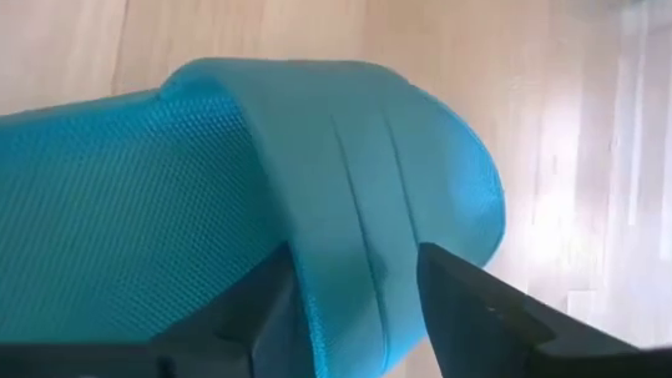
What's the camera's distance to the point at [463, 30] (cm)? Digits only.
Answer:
22.1
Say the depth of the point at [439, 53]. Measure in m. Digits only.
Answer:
0.212
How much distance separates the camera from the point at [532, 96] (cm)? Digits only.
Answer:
25.6
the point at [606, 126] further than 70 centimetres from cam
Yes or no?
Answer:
no
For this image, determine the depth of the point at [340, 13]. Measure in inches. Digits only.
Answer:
7.0
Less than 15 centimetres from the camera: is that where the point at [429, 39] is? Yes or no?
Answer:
no
